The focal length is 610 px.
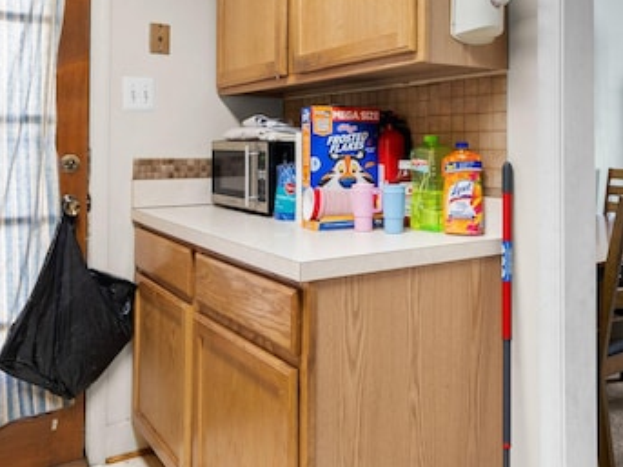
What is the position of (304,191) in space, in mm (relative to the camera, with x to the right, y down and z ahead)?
(-19, -127, 1790)

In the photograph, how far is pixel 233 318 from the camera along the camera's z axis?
1541 millimetres

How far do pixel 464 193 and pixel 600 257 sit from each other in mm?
828

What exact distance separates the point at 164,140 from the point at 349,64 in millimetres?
951

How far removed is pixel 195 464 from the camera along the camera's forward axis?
1.80m

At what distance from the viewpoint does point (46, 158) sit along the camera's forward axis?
6.85 feet

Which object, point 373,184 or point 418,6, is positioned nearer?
point 418,6

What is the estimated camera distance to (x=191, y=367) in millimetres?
1780

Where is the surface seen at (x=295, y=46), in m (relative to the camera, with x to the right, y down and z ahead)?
(-0.05, -0.59, 1.85)

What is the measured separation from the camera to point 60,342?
2092 millimetres

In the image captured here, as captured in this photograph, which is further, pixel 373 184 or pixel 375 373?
pixel 373 184

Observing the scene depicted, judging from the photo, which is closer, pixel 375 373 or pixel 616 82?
pixel 375 373

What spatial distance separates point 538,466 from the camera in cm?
152

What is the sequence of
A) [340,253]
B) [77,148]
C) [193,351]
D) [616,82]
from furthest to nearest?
[616,82], [77,148], [193,351], [340,253]

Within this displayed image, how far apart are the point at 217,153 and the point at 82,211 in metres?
0.52

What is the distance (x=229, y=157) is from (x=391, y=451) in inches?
48.9

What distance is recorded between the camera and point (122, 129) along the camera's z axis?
7.29ft

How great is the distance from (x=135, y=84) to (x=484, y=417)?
5.32 ft

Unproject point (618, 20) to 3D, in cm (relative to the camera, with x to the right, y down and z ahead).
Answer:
(221, -153, 412)

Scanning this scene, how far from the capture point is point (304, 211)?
180 centimetres

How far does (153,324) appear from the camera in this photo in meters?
2.09

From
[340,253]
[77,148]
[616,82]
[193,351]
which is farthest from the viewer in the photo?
[616,82]

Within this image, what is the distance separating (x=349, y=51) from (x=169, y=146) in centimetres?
98
